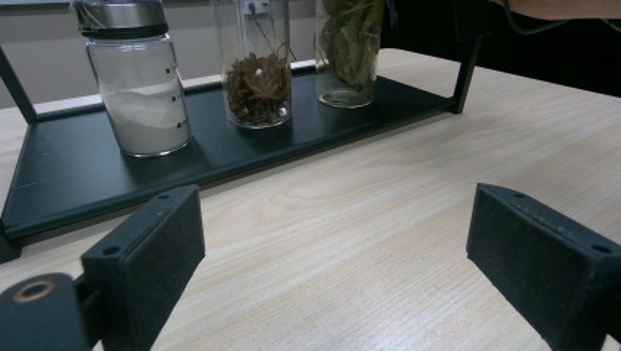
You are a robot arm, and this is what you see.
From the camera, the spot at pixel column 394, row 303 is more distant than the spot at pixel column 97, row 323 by 87 mm.
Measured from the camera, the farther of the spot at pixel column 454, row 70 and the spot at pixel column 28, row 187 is the spot at pixel column 454, row 70.
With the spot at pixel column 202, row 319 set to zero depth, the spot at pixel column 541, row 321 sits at -71 mm.
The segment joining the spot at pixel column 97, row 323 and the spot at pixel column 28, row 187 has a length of 216 mm.
